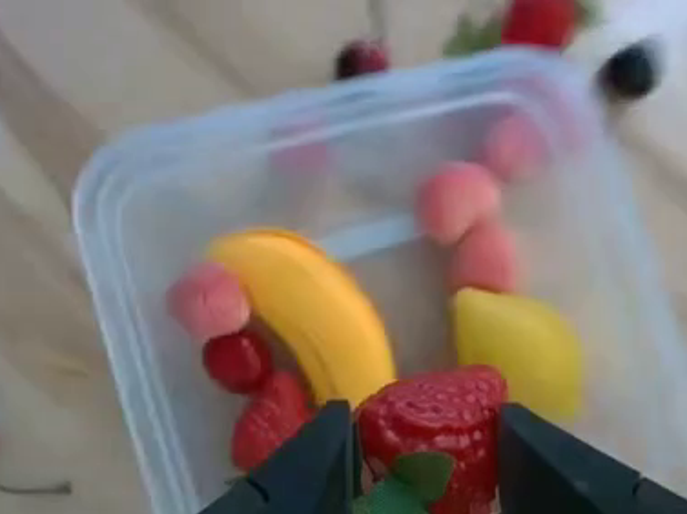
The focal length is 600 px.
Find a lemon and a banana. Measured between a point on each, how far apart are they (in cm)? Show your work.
Lemon: pixel (516, 347), depth ≈ 22.1 cm
Banana: pixel (303, 310), depth ≈ 20.8 cm
Difference across the image ≈ 7.8 cm
Depth difference = 22.1 − 20.8 = 1.3 cm
Total distance = √(difference across the image² + depth difference²) = √(7.8² + 1.3²) = 7.9 cm
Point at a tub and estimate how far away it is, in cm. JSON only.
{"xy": [150, 203], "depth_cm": 23.6}
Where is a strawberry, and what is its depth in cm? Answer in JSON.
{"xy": [430, 423], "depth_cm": 9.9}
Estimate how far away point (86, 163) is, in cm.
23.5
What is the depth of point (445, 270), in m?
0.254
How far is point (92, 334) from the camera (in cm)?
22.7
